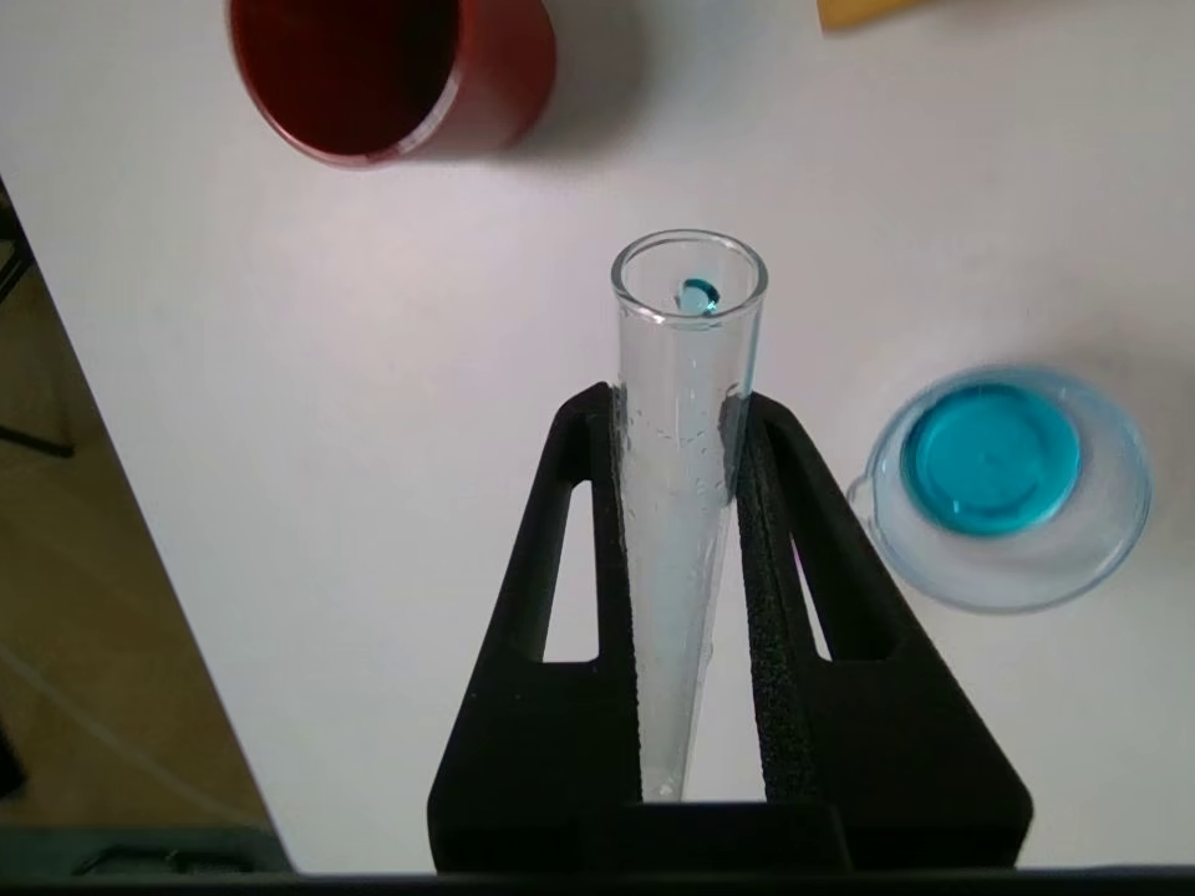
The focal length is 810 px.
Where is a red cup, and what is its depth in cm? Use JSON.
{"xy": [387, 79], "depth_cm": 30.9}
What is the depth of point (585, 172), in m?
0.320
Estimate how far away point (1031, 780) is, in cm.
33.9
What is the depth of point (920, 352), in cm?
30.5
